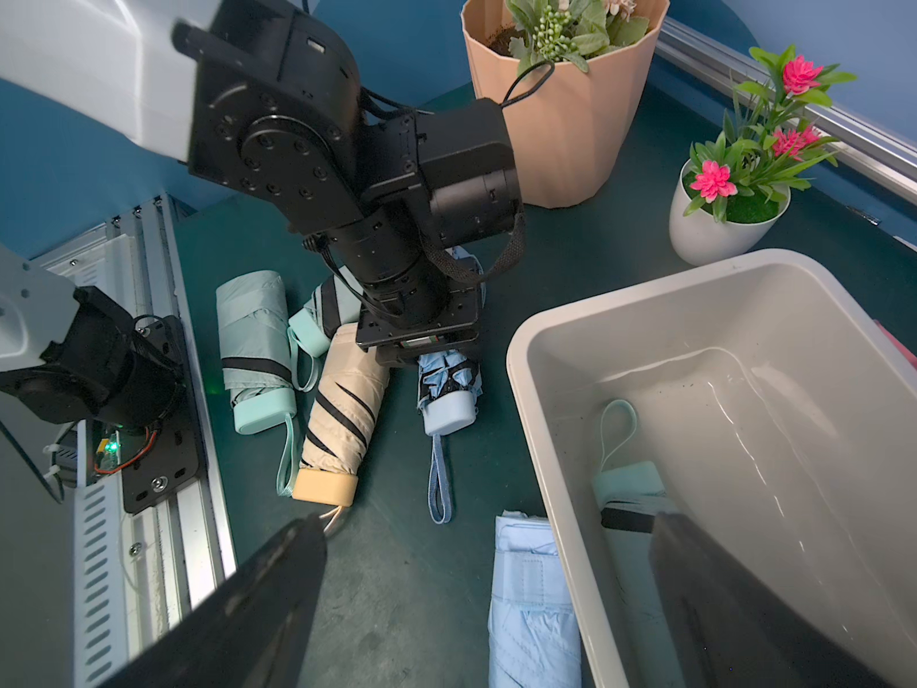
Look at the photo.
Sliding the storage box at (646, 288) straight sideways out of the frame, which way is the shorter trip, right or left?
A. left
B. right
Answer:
B. right
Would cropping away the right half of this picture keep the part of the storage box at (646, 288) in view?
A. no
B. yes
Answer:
A. no
